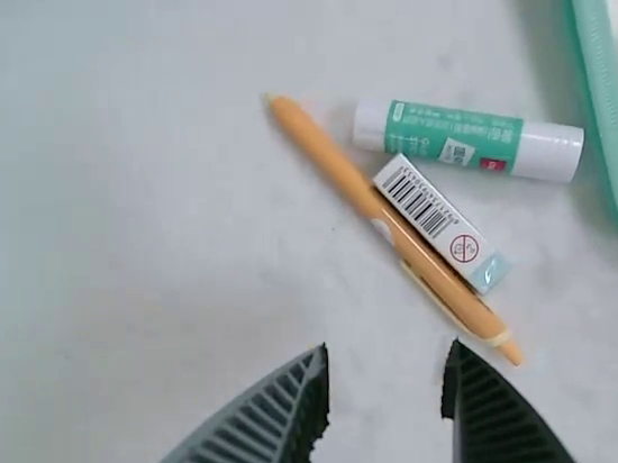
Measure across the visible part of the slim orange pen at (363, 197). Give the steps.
Physical size ≈ 13.4 cm
Opposite edges: (268, 95), (518, 363)
Apparent size = √((518 - 268)² + (363 - 95)²) = 367 px
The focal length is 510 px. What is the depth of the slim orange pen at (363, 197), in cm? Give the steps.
Distance = focal length · physical size / apparent size = 510 · 13.4 / 367 = 18.6 cm
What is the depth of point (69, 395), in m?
0.21
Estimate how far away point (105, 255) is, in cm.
20.6
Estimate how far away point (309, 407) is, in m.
0.11
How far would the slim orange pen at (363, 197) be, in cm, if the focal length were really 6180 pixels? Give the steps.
Distance = focal length · physical size / apparent size = 6180 · 13.4 / 367 = 225.6 cm
